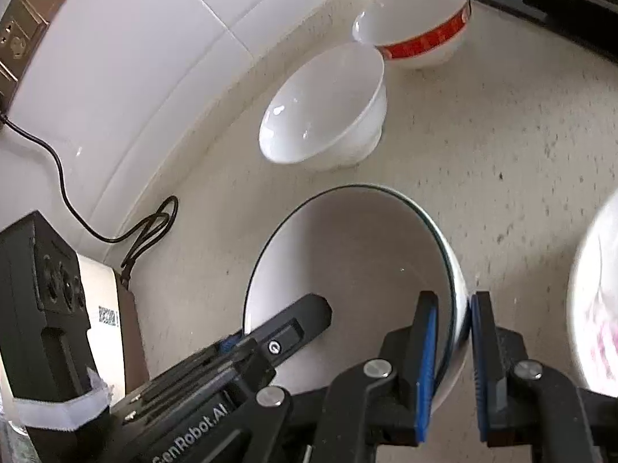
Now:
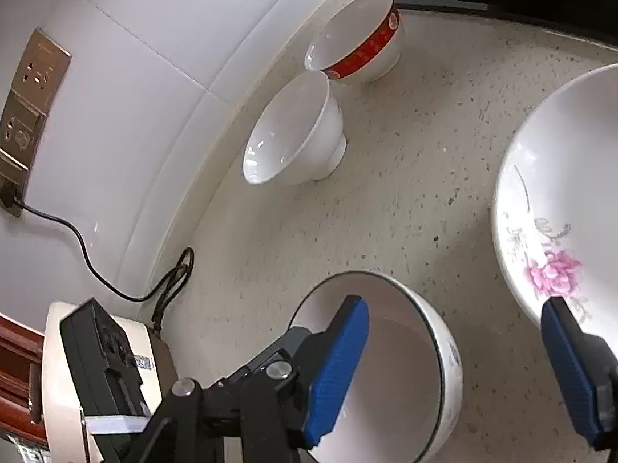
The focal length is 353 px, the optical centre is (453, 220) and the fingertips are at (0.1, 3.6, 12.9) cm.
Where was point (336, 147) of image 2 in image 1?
[373, 138]
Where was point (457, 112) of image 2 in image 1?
[520, 137]
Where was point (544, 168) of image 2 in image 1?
out of view
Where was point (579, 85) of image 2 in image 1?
out of view
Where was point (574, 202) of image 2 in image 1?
out of view
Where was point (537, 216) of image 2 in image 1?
[605, 291]
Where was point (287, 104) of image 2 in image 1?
[323, 73]
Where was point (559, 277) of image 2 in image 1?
[616, 357]
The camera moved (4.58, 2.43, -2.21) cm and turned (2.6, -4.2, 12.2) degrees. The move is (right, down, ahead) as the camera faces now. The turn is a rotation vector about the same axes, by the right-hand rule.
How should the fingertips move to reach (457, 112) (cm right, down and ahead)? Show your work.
Same point in image 1: (520, 137)
Lens distortion: small
Corrected for the turn = (520, 137) rotated by (-2.6, 4.2, -12.2) degrees = (529, 137)
Parallax in x = 529 - 457 = 72 px
Pixels from centre = 529 - 453 = 76 px
Depth = (focal length · move right - pixels from centre · move ahead) / parallax = (353 · 4.58 - 76 · (-2.21)) / 72 = (1616.74 - (-167.96)) / 72 = 1784.7 / 72 = 24.8 cm
Right of the camera ≈ 0.2 cm
Down from the camera ≈ -7.9 cm
Offset = (right, down, depth) - fingertips = (0.2, -7.9, 24.8) - (0.1, 3.6, 12.9) = (0.1, -11.5, 11.9) cm
Between the fingers? no
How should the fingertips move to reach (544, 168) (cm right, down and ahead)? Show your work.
Same point in image 1: out of view, so can't triangulate
Estimated depth ≈ 16.5 cm
Right of the camera = (x - centre x) · depth / focal length = (544 - 453) · 16.5 / 353 = 4.3 cm
Down from the camera = (y - centre y) · depth / focal length = (168 - 220) · 16.5 / 353 = -2.4 cm
Offset = (right, down, depth) - fingertips = (4.3, -2.4, 16.5) - (0.1, 3.6, 12.9) = (4.2, -6.0, 3.6) cm
Between the fingers? no
